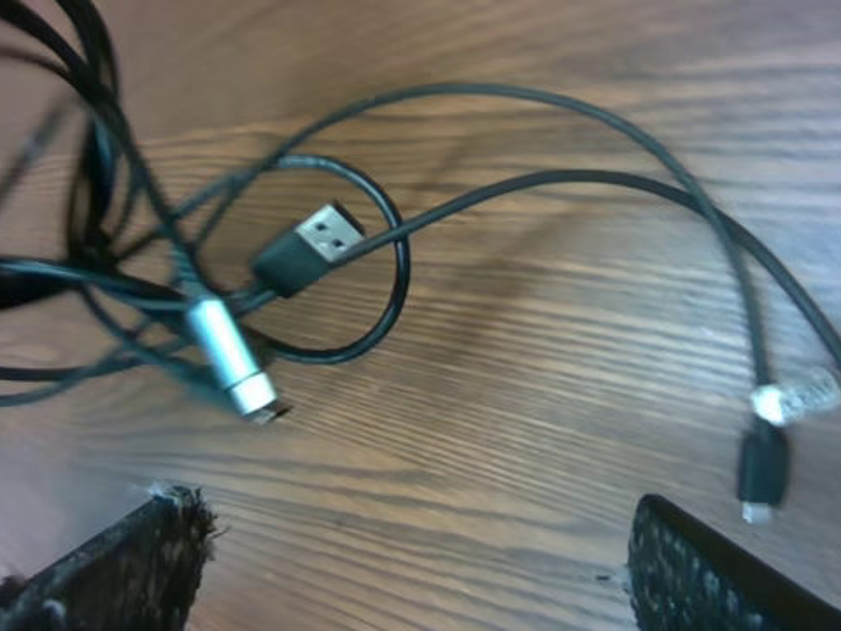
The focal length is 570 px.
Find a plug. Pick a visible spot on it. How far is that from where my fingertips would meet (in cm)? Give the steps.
Where the fingertips would meet: at (425, 521), depth ≈ 9.5 cm
Plug: at (764, 454), depth ≈ 17.1 cm
Forward = object depth − fingertip depth = 17.1 − 9.5 = 7.6 cm
Right of the fingertips ≈ 10.3 cm
Down from the fingertips ≈ 0.8 cm
Distance = √(forward² + right² + down²) = √(7.6² + 10.3² + 0.8²) = 12.8 cm
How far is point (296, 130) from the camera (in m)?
0.305
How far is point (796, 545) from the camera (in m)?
0.169
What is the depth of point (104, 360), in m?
0.407
